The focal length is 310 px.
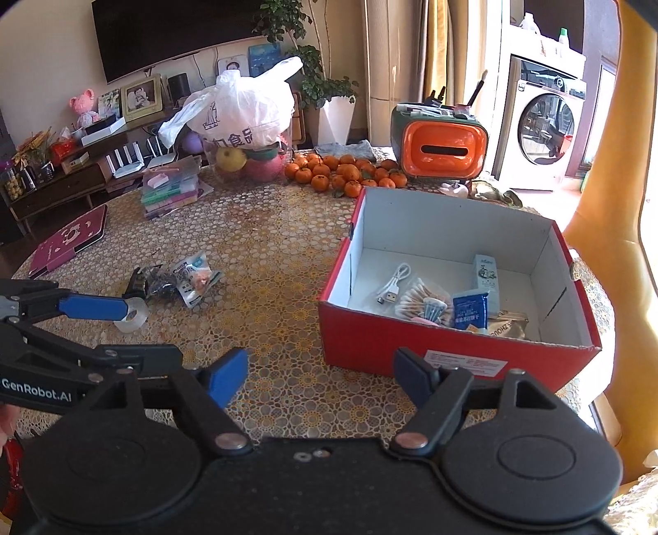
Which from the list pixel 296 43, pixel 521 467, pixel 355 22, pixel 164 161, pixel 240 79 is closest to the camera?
pixel 521 467

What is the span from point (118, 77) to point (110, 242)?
1736 mm

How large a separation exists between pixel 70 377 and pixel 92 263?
56.5 centimetres

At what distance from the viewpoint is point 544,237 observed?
0.34 metres

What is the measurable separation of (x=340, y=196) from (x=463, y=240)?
266 mm

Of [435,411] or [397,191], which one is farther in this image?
[397,191]

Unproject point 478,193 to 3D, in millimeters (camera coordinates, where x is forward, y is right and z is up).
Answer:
(499, 287, 162)

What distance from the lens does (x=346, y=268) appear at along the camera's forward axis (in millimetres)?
330

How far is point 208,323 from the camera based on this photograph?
387mm

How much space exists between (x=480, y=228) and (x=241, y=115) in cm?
45.6

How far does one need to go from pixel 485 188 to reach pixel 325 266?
0.34 meters

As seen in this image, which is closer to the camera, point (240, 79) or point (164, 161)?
point (240, 79)

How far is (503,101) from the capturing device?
47.33 inches

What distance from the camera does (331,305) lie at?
25.1 centimetres

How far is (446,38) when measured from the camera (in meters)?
1.04

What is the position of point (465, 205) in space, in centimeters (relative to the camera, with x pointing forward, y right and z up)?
(36.3, 18.7, 9.9)

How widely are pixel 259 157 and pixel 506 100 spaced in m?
1.45

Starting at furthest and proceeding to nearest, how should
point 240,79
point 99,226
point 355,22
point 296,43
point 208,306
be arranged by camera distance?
point 296,43 → point 355,22 → point 99,226 → point 240,79 → point 208,306

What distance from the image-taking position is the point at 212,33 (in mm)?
1302

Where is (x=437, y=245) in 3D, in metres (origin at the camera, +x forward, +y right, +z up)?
(0.420, 0.166, 0.051)

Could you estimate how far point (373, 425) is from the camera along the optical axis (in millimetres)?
281

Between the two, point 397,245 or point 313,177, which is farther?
point 313,177

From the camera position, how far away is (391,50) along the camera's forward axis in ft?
4.05
